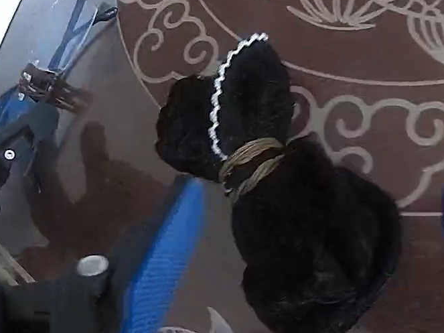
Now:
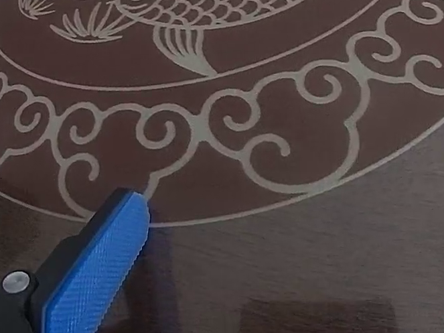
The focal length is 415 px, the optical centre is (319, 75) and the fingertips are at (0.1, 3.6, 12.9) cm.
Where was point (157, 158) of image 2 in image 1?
[429, 154]
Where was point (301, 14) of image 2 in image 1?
out of view
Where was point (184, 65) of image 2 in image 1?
out of view
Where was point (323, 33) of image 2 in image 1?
out of view
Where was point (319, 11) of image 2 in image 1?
out of view
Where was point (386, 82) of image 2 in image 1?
out of view
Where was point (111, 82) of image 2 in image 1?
[372, 74]
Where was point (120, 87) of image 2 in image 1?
[383, 81]
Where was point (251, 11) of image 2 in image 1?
out of view
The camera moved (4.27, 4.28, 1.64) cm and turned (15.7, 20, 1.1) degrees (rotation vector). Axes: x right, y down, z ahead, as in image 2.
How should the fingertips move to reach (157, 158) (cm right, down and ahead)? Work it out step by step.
Same point in image 1: (429, 154)
Lens distortion: too large to triangulate
Depth by eye: about 12.5 cm
Right of the camera: about -5.2 cm
Down from the camera: about 2.7 cm
From the fingertips = (right, down, depth) - fingertips = (-5.2, 2.7, 12.5) - (0.1, 3.6, 12.9) = (-5.3, -0.9, -0.4) cm
Would closing now pinch that exact spot? no
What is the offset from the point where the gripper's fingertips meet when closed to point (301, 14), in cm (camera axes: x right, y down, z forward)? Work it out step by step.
Same point in image 1: out of view, so can't triangulate
Depth by eye: about 16.1 cm
Right of the camera = (x - centre x) * depth / focal length = (301 - 319) * 16.1 / 415 = -0.7 cm
Down from the camera = (y - centre y) * depth / focal length = (14 - 75) * 16.1 / 415 = -2.4 cm
From the fingertips = (right, down, depth) - fingertips = (-0.7, -2.4, 16.1) - (0.1, 3.6, 12.9) = (-0.8, -6.0, 3.2) cm
Would closing now pinch that exact spot? no
